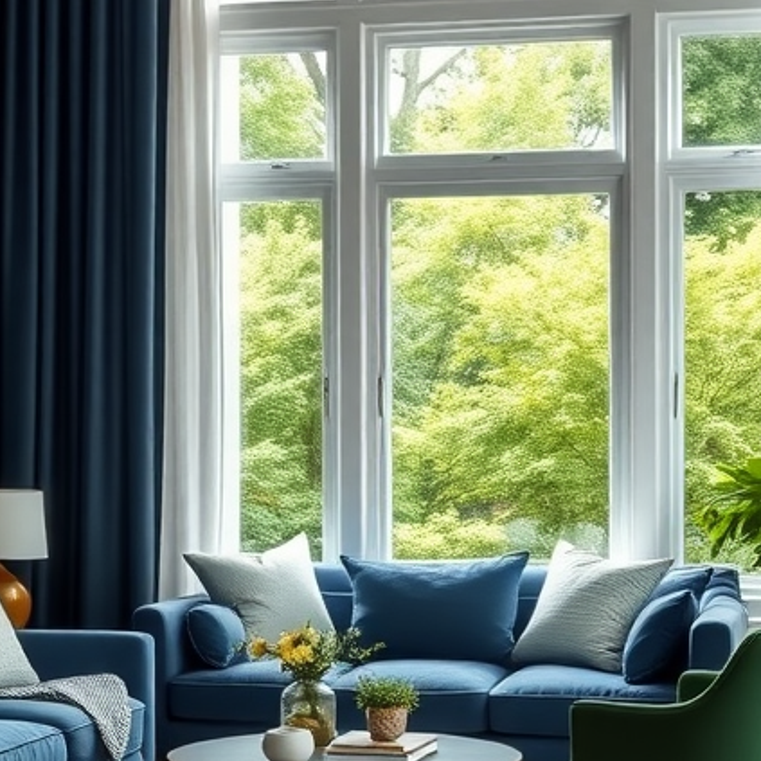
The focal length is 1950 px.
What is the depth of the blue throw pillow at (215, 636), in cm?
670.7
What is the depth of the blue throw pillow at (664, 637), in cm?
625.8
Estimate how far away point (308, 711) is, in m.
4.992
